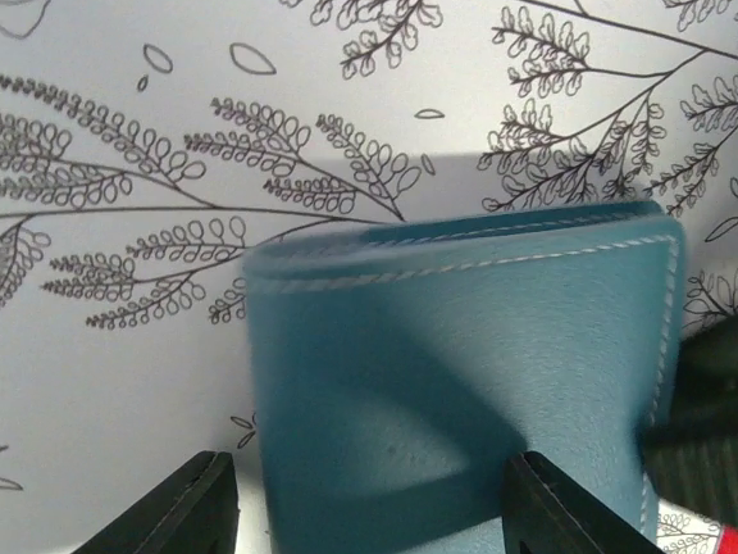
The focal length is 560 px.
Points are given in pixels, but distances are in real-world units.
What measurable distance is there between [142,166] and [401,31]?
1.75 inches

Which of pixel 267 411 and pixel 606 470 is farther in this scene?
pixel 606 470

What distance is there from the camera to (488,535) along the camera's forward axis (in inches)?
3.90

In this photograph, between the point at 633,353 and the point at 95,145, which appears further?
the point at 633,353

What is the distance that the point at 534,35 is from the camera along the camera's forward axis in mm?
92

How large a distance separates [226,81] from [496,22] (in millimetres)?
44

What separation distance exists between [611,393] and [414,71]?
2.58 inches

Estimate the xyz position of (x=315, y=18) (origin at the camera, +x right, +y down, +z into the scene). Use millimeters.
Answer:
(-8, -38, 82)

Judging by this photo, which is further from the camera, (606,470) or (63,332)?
(606,470)

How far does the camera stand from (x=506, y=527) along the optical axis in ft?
0.308

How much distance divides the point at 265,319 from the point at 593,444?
0.214 feet

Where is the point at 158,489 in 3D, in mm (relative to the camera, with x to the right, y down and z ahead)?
(-29, 29, 75)

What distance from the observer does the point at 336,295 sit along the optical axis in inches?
3.00

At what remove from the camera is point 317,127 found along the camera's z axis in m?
0.086

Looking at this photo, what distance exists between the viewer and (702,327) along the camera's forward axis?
0.120 m

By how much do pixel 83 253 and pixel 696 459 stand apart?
0.344 ft

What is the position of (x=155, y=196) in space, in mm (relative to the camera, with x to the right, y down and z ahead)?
(-32, -12, 82)

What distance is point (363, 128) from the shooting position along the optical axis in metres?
0.088

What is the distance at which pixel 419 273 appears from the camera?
79mm

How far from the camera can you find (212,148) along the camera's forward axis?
0.271ft
